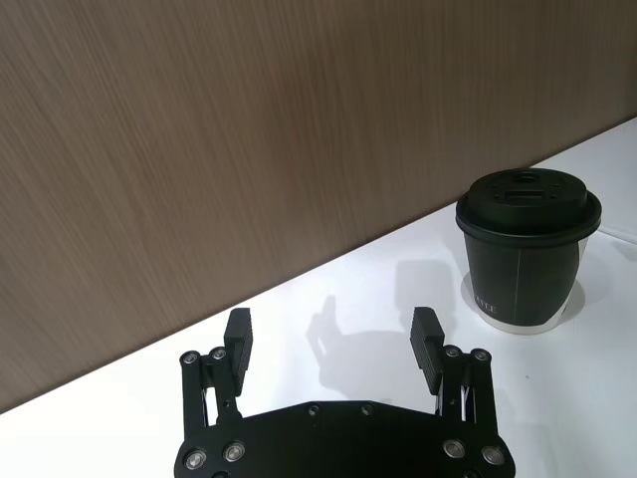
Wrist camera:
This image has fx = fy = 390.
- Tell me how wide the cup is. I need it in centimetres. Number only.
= 8.5
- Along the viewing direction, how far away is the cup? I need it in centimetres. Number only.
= 24.2
